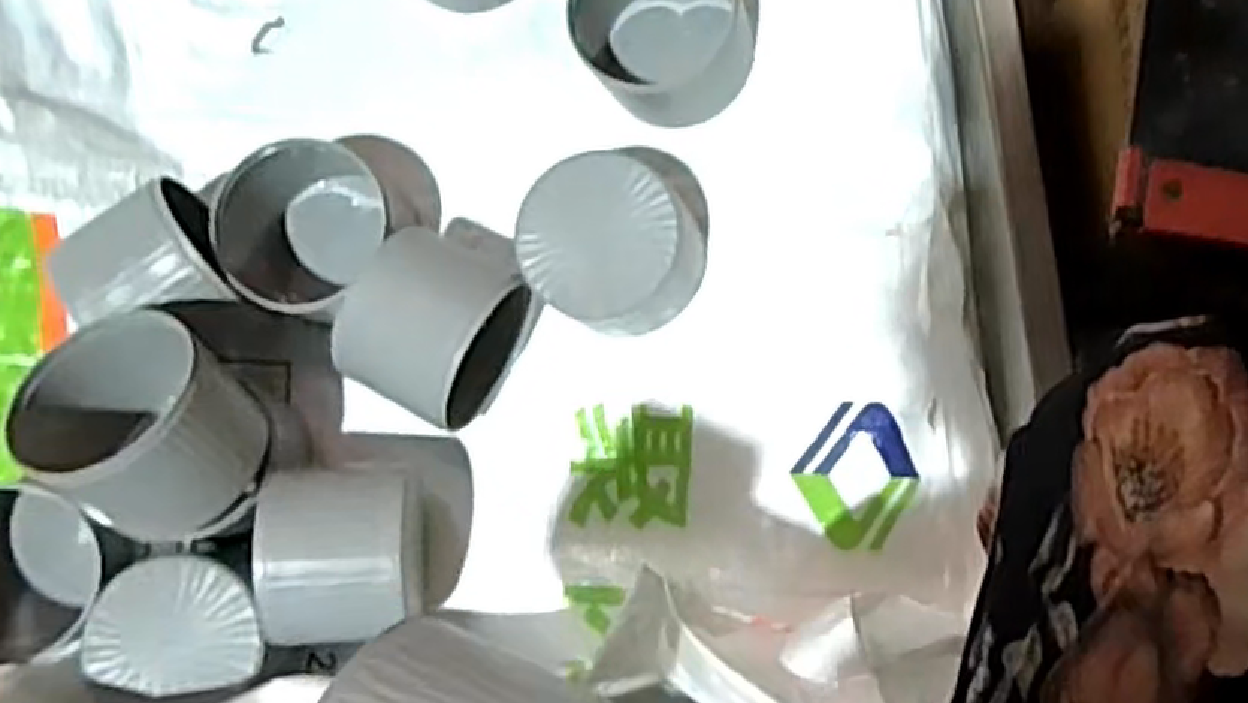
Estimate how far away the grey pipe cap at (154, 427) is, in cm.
63.8
